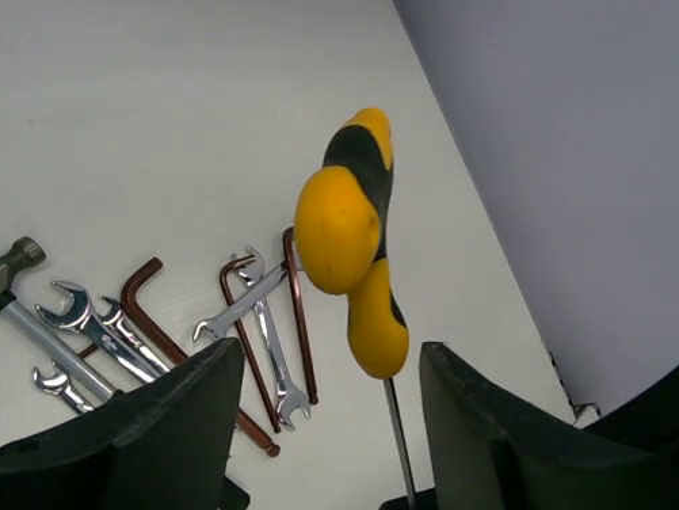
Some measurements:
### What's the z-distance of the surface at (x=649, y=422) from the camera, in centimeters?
about 14.2 centimeters

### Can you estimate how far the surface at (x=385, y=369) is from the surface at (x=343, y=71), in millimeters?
about 540 millimeters

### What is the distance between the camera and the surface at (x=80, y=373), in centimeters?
about 34.5 centimeters

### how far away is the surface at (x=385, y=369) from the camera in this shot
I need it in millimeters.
about 119 millimeters

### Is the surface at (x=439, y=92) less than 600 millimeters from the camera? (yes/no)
no

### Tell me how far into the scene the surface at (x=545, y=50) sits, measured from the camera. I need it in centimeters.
about 63.7 centimeters

